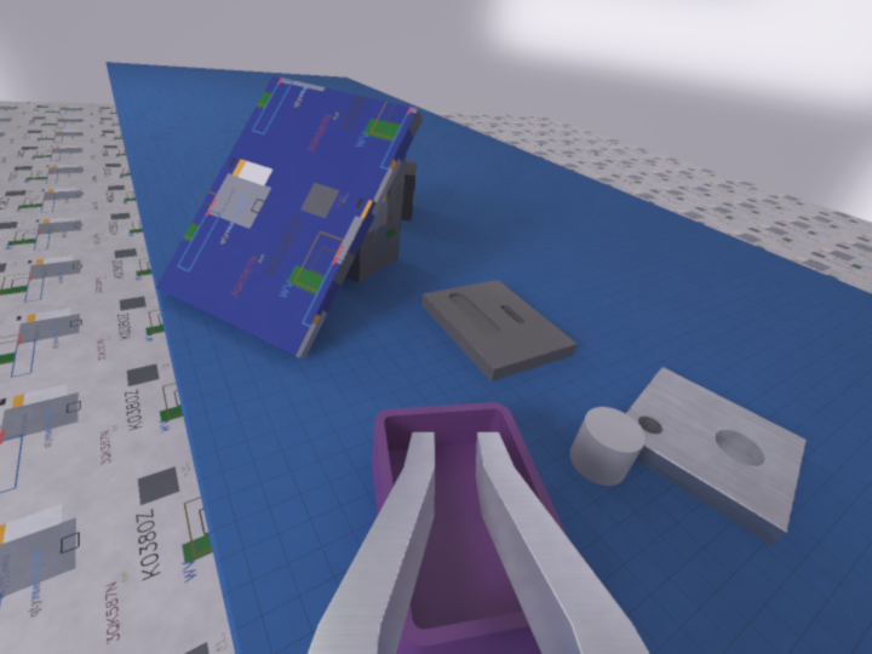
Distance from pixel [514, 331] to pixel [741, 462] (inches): 6.5
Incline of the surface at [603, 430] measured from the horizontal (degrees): 0
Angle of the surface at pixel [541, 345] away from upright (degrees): 90
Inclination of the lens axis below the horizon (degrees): 35
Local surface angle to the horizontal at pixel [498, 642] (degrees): 90
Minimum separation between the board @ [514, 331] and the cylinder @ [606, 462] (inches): 2.6
